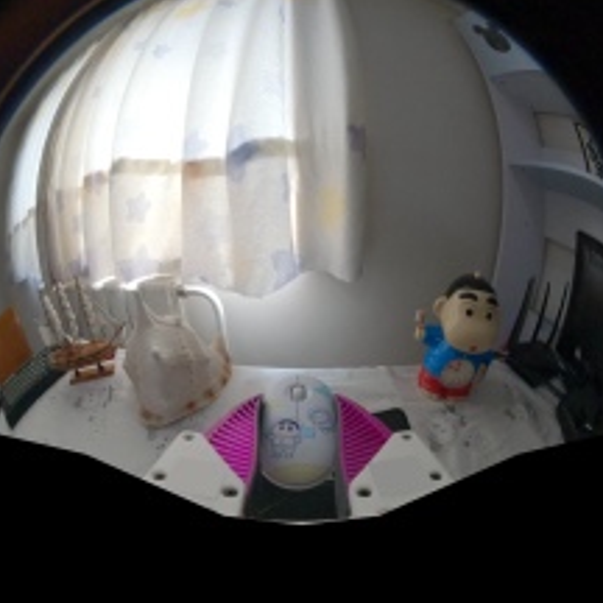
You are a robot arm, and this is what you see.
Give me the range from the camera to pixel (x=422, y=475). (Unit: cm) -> 6.2 cm.
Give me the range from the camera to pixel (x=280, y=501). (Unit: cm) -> 21.8 cm.
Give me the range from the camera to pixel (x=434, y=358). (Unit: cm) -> 37.5 cm.
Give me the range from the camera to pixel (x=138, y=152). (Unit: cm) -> 44.5 cm.
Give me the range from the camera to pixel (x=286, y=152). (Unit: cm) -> 43.6 cm.
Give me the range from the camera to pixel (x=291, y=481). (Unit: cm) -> 9.9 cm.
